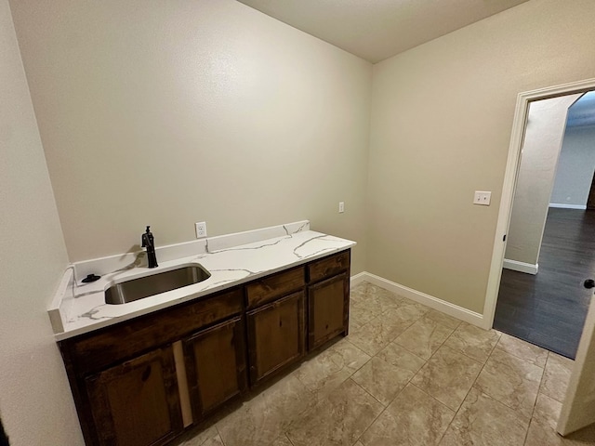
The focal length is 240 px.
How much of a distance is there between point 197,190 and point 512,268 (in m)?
4.41

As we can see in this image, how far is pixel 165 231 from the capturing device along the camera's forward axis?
165 cm

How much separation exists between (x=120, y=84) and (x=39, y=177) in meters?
0.68

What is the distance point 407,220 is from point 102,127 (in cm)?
276

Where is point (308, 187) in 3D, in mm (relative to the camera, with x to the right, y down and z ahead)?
(107, -357, 2396)

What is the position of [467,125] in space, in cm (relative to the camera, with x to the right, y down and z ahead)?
(153, -87, 216)

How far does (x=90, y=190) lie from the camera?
1.38 m

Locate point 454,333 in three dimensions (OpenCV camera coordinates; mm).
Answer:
(1454, 1023, 2230)

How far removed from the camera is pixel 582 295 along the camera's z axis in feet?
8.95

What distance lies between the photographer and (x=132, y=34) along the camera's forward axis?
4.54ft

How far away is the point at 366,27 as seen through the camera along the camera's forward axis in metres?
2.01

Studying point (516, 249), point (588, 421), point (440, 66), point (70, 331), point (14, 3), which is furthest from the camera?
point (516, 249)

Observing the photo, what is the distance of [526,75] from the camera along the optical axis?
181 centimetres

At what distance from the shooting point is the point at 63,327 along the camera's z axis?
3.07ft

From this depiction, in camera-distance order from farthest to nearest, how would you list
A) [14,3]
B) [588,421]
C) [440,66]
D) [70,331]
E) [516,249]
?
1. [516,249]
2. [440,66]
3. [588,421]
4. [14,3]
5. [70,331]

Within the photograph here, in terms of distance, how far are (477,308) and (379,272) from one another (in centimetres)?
105

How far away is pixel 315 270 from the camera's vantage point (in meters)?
1.79

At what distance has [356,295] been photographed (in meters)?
2.94

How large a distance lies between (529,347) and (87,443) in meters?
3.04

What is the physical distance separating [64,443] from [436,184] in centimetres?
296

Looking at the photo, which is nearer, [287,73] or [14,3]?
[14,3]

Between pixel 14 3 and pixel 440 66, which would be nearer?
pixel 14 3

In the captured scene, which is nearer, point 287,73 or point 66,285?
point 66,285
